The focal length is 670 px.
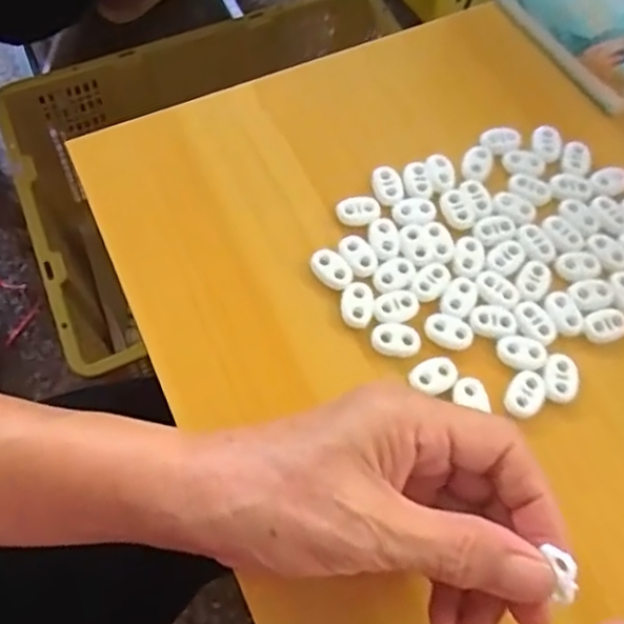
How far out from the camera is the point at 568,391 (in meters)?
0.326

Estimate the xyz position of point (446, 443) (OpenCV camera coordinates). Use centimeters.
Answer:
(4.6, 4.5, 24.8)

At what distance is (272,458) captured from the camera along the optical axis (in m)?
0.245

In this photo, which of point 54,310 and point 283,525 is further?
point 54,310

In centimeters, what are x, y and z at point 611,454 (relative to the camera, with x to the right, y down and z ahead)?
(13.2, 6.1, 32.3)

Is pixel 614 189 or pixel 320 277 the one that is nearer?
pixel 320 277

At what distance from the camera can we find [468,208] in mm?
352

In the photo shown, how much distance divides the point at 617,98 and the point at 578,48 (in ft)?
0.116

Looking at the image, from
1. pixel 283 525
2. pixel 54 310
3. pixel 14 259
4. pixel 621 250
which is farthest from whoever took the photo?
pixel 14 259

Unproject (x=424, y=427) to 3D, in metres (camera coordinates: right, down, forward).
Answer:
(0.038, 0.039, 0.245)

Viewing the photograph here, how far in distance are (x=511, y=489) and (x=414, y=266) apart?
12.3 cm

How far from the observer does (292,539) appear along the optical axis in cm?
23.2

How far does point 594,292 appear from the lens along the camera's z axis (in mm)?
346

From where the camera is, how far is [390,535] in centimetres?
23.3

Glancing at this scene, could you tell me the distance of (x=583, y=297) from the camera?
345mm

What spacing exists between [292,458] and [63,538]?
0.346 ft

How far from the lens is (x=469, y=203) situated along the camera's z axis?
35.3 cm

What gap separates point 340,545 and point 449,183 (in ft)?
0.661

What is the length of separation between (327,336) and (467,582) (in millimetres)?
127

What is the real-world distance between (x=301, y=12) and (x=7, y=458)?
0.670m

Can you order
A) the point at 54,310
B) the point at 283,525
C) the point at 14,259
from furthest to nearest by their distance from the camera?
1. the point at 14,259
2. the point at 54,310
3. the point at 283,525

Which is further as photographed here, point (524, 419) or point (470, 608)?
point (524, 419)

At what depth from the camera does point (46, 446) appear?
251 millimetres
